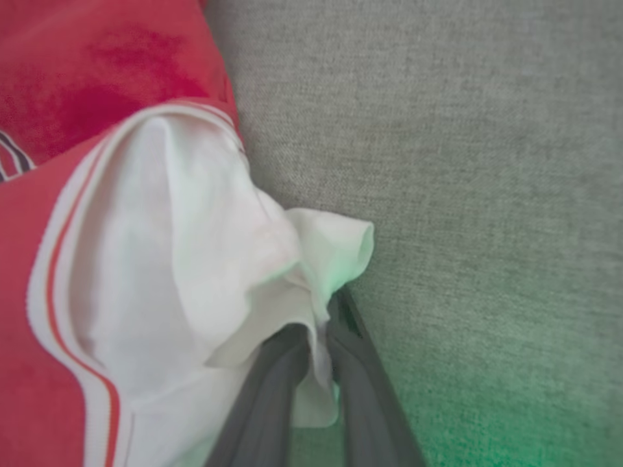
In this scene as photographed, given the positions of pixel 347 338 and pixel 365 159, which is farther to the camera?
pixel 365 159

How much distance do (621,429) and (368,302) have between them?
0.064 m

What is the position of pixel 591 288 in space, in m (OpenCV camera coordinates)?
(0.069, 0.013, 0.076)

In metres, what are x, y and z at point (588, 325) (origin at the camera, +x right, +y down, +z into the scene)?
(0.067, 0.022, 0.075)

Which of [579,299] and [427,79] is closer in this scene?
[579,299]

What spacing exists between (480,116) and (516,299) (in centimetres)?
5.2

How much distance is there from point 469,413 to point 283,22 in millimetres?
138

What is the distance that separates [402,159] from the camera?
0.094 metres

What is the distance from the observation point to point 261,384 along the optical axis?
6.2 centimetres

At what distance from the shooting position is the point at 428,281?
0.085 metres

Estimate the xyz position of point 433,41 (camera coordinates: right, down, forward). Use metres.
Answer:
(0.040, -0.062, 0.102)

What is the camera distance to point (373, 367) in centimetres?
6.5

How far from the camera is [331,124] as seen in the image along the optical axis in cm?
10.3

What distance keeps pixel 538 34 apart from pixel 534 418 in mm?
108

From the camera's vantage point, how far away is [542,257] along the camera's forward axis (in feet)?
0.263

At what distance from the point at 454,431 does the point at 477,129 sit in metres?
0.081

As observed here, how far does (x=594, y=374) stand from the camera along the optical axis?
0.072 m

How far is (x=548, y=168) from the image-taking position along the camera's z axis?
85mm

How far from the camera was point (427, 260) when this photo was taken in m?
0.086

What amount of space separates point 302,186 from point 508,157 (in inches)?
2.32
